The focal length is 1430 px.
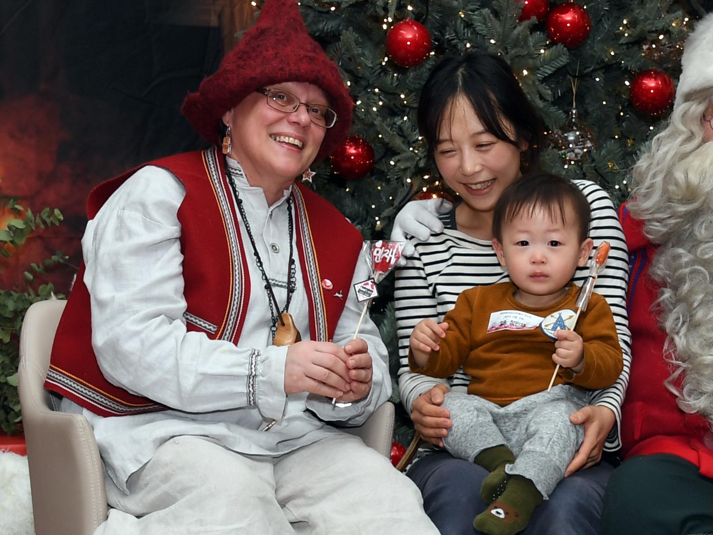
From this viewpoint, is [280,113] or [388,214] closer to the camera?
[280,113]

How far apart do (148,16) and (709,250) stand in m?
2.36

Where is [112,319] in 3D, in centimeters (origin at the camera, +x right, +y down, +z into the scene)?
(-41, 9, 246)

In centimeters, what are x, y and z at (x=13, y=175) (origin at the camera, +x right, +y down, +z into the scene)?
(-97, -26, 424)

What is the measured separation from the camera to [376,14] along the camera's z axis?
3.74m

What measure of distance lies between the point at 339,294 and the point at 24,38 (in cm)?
191

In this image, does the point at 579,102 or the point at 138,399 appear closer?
the point at 138,399

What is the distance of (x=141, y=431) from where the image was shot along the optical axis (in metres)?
2.51

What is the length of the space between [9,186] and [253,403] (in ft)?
6.61

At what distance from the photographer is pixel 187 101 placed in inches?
108

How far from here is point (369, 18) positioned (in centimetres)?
377

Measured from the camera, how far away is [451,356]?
108 inches

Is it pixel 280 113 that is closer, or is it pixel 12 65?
pixel 280 113

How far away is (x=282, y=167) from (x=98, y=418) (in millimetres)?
554

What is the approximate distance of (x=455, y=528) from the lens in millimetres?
2474

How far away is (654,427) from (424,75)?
135 centimetres

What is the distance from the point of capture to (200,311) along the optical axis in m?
2.54

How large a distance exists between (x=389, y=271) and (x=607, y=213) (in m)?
0.47

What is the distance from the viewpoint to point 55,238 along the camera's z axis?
4.34 metres

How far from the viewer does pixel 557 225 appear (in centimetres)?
269

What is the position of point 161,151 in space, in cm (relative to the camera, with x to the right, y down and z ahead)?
(-59, -35, 451)
